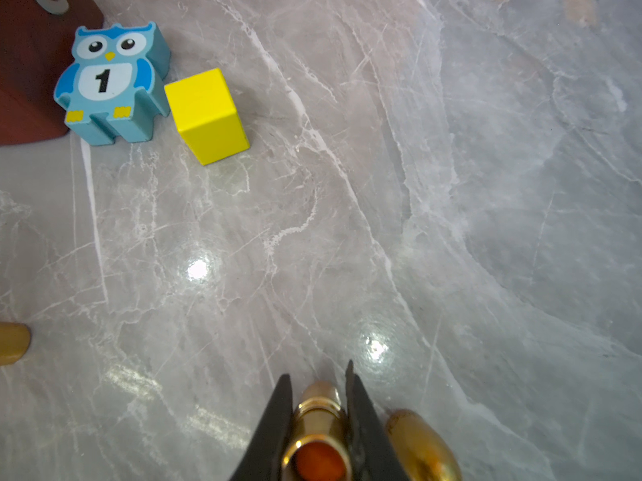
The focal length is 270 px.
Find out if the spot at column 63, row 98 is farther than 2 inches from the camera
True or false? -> true
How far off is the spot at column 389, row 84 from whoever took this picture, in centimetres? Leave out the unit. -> 17.4
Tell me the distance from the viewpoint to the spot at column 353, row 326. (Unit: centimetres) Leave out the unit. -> 13.2
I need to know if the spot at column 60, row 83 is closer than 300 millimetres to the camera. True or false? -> true
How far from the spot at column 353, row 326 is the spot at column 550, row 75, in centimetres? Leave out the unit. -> 20.1
